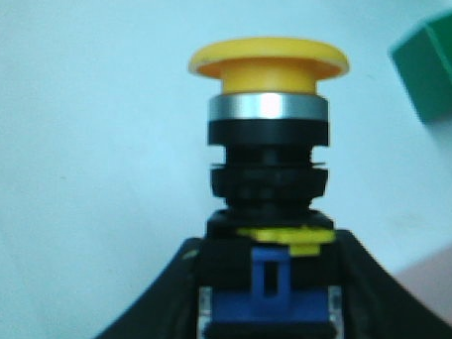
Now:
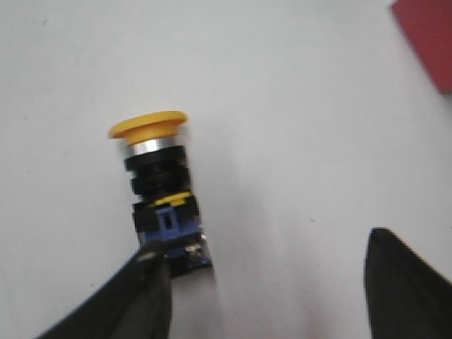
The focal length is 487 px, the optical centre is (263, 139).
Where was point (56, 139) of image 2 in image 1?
[7, 55]
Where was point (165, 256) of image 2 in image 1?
on the gripper
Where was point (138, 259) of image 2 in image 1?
on the gripper
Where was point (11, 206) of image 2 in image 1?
out of view
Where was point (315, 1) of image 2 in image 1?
out of view
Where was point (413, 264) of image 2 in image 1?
on the gripper
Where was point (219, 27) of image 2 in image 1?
out of view
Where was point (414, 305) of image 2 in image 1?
on the gripper
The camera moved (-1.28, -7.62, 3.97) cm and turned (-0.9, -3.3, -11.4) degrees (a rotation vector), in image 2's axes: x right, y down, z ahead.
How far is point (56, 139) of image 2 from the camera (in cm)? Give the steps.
In image 1: (7, 55)
Lens distortion: small
Without the rotation = (7, 55) rotated by (0.9, 3.3, 11.4) degrees = (62, 4)
Disparity in y = 4 − 139 = -135 px
Pixels from centre = 4 − 139 = -135 px
Depth = (focal length × move down − pixels from centre × move ahead) / disparity = (487 × (-7.62) − (-135) × 3.97) / (-135) = (-3710.94 − (-535.95)) / (-135) = -3174.99 / (-135) = 23.5 cm
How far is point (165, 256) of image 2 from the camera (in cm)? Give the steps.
In image 1: it moves with the camera, so can't triangulate
Estimated depth ≈ 10.4 cm
